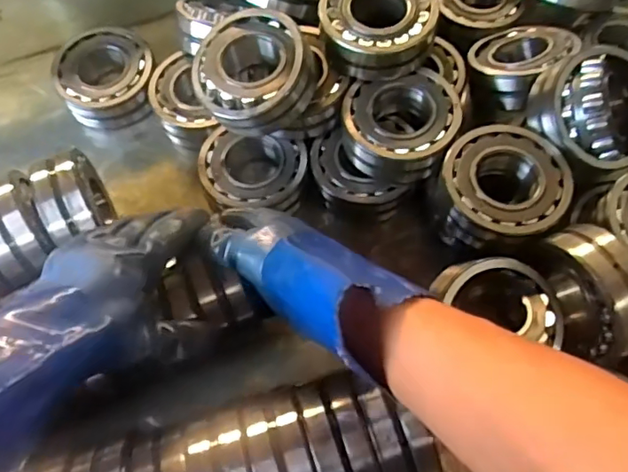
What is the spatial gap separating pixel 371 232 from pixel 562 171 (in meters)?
0.203

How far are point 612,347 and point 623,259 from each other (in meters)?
0.073

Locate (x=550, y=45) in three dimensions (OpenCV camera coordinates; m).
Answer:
(0.255, -0.205, 0.600)

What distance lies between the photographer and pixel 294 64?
51.9 centimetres

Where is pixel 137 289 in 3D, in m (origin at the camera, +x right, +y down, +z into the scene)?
(-0.129, 0.039, 0.407)

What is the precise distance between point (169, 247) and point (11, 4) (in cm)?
42.7

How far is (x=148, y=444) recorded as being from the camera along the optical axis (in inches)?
16.29

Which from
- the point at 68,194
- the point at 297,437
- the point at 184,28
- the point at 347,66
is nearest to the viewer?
the point at 297,437

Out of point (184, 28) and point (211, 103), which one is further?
point (184, 28)

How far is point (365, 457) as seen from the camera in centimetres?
39.6

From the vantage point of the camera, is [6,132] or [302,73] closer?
[302,73]

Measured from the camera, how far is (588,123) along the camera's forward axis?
0.512 metres

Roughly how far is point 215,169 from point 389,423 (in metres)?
0.322

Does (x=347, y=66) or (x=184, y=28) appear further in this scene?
(x=184, y=28)

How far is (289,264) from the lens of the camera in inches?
14.59

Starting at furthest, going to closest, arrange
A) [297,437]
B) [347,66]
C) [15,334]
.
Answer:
[347,66] → [297,437] → [15,334]

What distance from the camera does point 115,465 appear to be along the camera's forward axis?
1.313ft

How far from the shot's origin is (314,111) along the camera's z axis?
575 mm

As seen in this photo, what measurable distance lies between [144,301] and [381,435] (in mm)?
199

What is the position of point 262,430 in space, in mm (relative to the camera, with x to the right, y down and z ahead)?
(-37, 141, 401)

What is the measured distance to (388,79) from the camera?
0.573 m

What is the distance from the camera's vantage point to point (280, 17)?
549 millimetres

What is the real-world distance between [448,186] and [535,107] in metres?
0.130
